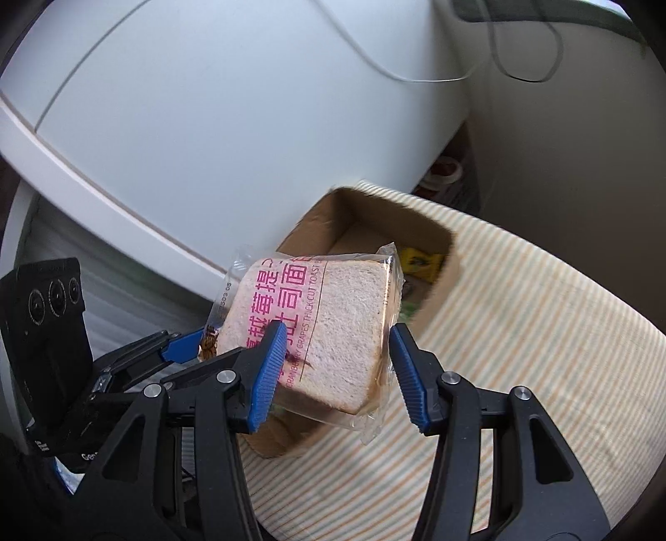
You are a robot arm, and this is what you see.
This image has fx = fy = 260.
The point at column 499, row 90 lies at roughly 37.8 centimetres from the camera.
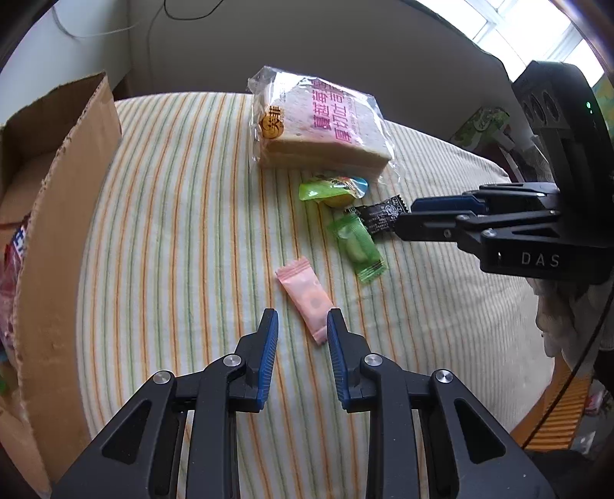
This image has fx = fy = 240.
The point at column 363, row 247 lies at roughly 15.1 centimetres from the camera.
